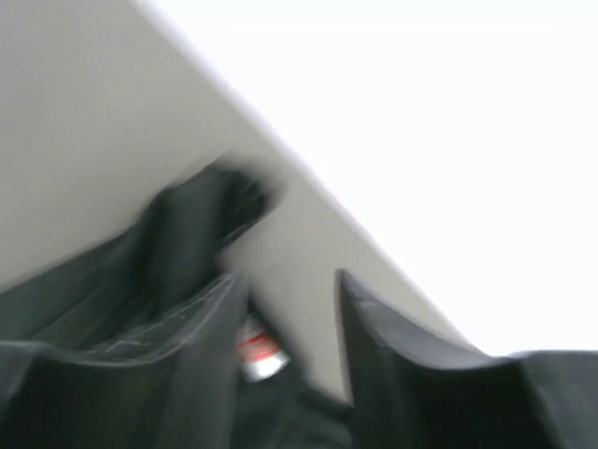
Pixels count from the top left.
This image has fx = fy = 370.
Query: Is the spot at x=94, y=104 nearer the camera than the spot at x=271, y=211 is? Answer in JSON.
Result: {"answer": true}
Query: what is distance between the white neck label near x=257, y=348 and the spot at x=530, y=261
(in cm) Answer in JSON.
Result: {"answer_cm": 16.8}
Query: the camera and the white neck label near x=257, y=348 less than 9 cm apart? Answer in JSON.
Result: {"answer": false}
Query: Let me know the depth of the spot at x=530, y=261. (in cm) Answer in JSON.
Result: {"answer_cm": 21.7}
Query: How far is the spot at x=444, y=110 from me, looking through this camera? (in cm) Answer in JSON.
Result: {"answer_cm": 17.1}
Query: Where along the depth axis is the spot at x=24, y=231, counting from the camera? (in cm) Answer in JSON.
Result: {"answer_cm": 14.0}
